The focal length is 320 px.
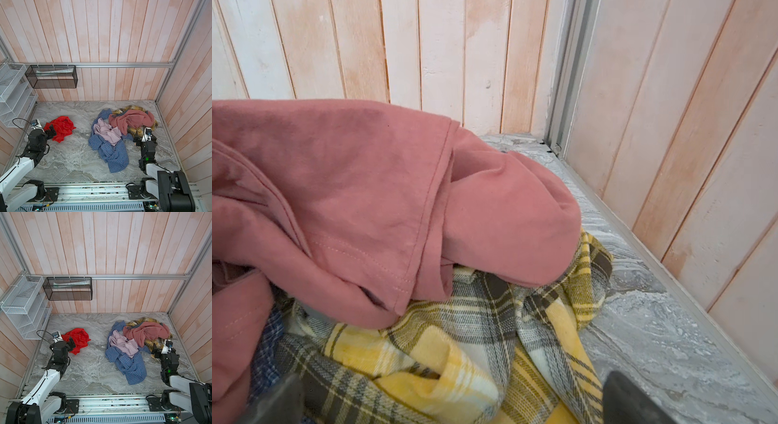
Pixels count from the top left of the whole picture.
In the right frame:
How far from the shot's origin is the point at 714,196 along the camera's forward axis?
0.32 metres

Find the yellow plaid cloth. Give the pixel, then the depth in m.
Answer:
[460,373], 0.160 m

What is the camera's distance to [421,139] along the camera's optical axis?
157 millimetres

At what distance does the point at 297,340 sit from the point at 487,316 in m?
0.12

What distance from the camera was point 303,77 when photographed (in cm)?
41.3

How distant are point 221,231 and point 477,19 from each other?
16.12 inches

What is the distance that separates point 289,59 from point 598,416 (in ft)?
1.64

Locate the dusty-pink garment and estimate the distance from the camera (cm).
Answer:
(338,207), 16.4 cm

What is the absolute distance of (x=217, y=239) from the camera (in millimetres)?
144

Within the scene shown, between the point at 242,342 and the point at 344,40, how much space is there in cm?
39.0

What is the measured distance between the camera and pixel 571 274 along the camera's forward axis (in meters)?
0.26

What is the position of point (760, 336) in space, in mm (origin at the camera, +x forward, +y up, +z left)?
(300, -99, -222)

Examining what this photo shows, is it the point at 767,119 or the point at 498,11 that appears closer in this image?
the point at 767,119

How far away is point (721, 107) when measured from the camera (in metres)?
0.31

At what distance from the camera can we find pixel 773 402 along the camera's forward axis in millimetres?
230

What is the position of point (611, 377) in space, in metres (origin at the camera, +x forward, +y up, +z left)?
(0.096, -0.045, -0.032)

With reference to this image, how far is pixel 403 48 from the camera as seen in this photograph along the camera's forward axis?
0.43 m

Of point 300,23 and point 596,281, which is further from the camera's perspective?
point 300,23

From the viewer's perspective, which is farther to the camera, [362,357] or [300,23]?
[300,23]
